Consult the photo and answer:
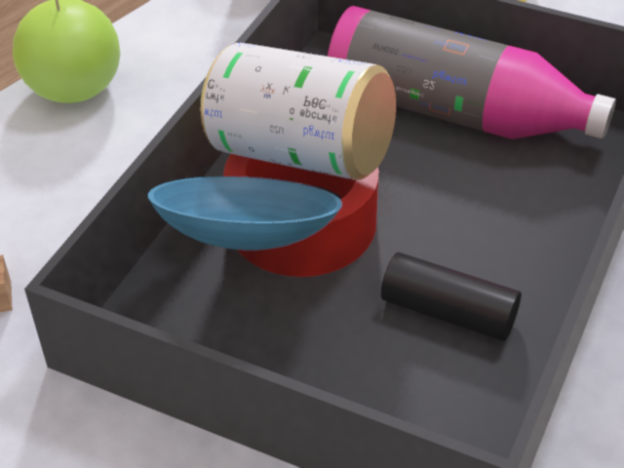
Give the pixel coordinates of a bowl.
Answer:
(244, 207)

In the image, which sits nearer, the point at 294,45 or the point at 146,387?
the point at 146,387

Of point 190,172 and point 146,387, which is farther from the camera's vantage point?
point 190,172

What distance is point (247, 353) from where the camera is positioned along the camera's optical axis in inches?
28.34

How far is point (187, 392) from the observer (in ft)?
2.17

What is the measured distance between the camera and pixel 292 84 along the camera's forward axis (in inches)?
27.88

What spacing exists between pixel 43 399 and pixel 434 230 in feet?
0.94

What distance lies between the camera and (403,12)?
0.91 meters

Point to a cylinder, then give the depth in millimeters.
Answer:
(450, 295), 712 millimeters

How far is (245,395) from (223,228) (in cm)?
9.5

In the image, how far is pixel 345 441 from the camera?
0.62 m

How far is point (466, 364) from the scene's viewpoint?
2.334 ft

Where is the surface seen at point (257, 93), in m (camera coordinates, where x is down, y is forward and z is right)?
(-0.089, 0.716, -0.034)

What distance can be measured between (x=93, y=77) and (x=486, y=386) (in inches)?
15.17

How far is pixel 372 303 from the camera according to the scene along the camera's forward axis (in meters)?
0.75

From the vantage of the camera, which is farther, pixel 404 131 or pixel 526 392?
pixel 404 131

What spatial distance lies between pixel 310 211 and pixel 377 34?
0.627ft

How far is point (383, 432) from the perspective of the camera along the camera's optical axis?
60.0 centimetres

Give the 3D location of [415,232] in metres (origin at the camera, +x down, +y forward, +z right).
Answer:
(-0.001, 0.793, 0.073)
